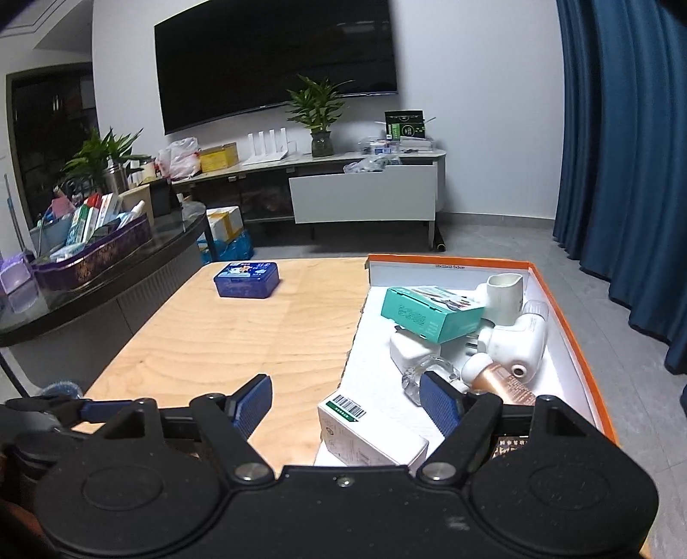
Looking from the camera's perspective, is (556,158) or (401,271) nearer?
(401,271)

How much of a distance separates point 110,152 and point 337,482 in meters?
1.051

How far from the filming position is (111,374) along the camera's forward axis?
1.051 ft

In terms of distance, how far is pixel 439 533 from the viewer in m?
0.039

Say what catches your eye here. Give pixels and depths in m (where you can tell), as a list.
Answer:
- dark glass side table [136, 264]
- orange-rimmed box [571, 342]: 0.250 m
- TV cabinet [365, 194]: 1.234 m

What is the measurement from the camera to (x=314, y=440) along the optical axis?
24.6 cm

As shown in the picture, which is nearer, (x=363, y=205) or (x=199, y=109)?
(x=363, y=205)

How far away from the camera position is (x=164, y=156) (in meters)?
1.355

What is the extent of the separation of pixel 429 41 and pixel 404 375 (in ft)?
5.445

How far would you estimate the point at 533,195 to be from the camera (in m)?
1.486

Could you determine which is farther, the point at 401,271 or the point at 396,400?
the point at 401,271

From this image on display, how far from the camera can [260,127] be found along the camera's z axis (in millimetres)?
1519

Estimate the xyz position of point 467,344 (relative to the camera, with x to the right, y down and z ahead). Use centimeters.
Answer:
(12.3, 4.1, 31.0)

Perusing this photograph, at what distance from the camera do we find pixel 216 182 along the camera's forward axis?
1408 mm

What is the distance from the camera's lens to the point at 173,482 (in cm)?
4.7

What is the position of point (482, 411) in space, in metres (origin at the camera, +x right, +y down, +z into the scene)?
(0.038, 0.030, 0.081)

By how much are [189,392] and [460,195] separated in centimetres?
167.2

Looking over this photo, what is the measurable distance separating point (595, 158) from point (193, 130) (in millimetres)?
2159
